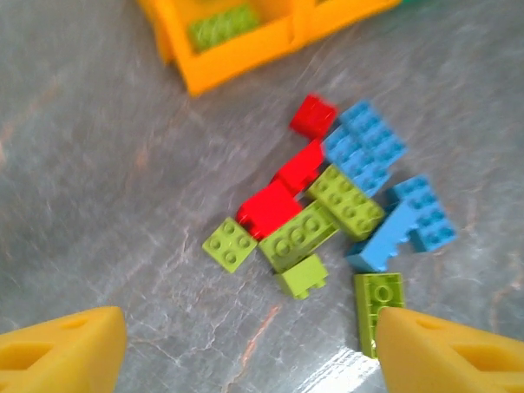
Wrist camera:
Using column numbers that increase to the right, is the column of the lime green brick at (229, 244) the bigger number compared with the small lime brick at (358, 213)?
No.
If this shot were displayed mirrored, like a selfie preview, is the small lime brick at (358, 213) on the left or right of the lime green brick at (229, 244)?
Left.
